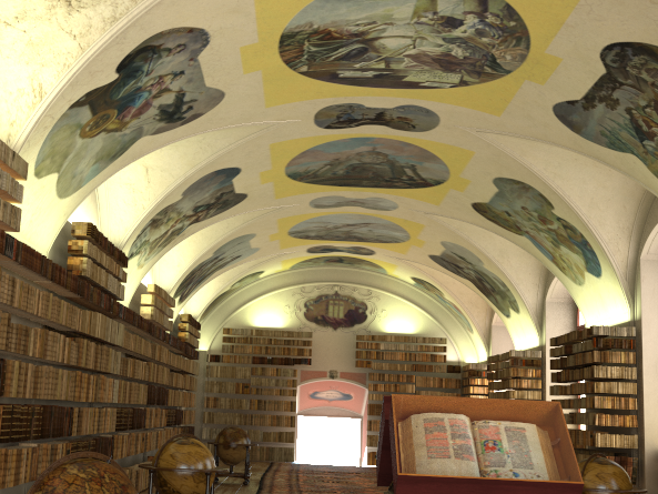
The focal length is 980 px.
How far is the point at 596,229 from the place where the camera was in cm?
2054

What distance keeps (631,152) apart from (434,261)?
53.2 ft

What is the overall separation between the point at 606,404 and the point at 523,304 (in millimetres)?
8781

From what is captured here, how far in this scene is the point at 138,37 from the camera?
41.7 ft

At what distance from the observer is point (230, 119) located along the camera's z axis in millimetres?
17728

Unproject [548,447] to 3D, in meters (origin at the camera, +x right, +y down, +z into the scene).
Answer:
(1.53, 1.40, 7.01)

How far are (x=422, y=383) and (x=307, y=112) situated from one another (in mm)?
20300

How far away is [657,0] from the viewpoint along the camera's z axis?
39.8 ft

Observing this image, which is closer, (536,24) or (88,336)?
(536,24)

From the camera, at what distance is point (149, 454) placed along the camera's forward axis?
1114 inches

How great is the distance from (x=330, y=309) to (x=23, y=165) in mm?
26329

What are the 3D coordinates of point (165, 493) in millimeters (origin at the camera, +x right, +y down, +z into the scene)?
(-2261, 3406, 13610)

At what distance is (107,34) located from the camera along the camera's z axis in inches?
481

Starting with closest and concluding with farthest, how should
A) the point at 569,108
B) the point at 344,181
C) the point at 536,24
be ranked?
the point at 536,24, the point at 569,108, the point at 344,181

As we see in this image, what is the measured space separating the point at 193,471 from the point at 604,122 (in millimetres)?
8516

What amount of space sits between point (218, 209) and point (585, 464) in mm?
12564

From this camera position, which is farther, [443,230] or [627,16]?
[443,230]

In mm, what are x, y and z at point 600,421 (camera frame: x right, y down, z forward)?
(5417, 3474, 20072)

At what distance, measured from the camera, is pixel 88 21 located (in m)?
12.1

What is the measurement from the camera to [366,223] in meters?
29.7

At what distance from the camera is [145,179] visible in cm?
1990

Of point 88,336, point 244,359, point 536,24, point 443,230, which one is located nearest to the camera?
point 536,24

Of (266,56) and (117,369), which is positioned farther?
(117,369)
